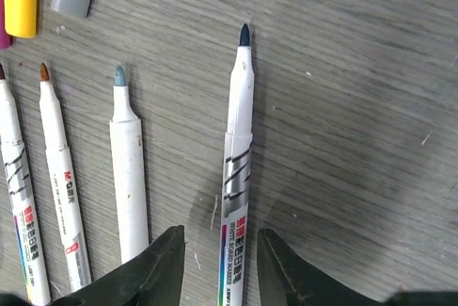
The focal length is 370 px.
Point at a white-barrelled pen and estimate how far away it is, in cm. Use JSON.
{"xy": [124, 130], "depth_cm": 14.4}
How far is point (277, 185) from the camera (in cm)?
14.1
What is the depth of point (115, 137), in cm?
14.7
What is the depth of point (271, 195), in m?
0.14
